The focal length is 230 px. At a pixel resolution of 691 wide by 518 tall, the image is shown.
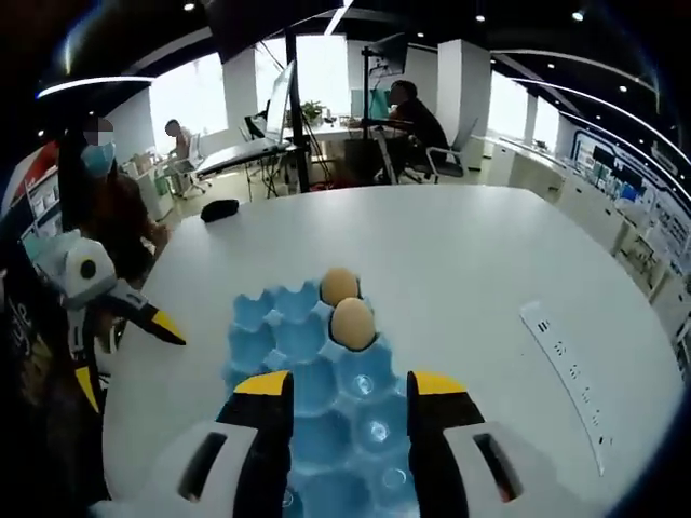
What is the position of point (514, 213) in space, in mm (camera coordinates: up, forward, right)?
(143, 474, 437)

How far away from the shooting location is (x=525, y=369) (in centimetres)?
17.8

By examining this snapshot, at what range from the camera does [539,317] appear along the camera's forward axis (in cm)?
22.8

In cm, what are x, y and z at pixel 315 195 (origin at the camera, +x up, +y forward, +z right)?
(17.0, 51.8, -7.9)

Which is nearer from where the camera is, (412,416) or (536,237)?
(412,416)

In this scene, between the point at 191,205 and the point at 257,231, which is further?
the point at 191,205

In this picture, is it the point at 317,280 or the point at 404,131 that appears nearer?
the point at 317,280

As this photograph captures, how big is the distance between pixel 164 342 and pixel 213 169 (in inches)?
18.06

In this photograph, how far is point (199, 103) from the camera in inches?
108.01

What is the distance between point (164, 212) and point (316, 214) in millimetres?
3314

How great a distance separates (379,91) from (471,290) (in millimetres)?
1644

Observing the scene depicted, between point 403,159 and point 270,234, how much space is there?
1972 millimetres

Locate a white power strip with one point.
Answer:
[561, 351]

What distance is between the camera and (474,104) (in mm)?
2756

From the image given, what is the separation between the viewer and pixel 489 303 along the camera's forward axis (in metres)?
0.256

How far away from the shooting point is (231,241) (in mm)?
379

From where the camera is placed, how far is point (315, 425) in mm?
134

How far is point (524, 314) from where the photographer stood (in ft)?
0.775
